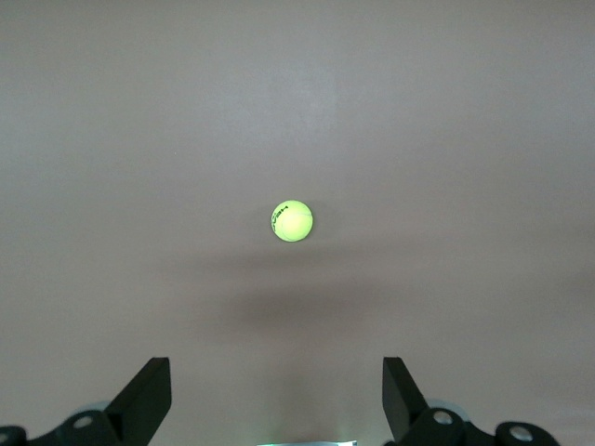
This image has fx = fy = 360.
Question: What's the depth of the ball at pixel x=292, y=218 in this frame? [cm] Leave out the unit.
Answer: 55.2

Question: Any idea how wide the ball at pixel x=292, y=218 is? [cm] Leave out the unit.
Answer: 6.4

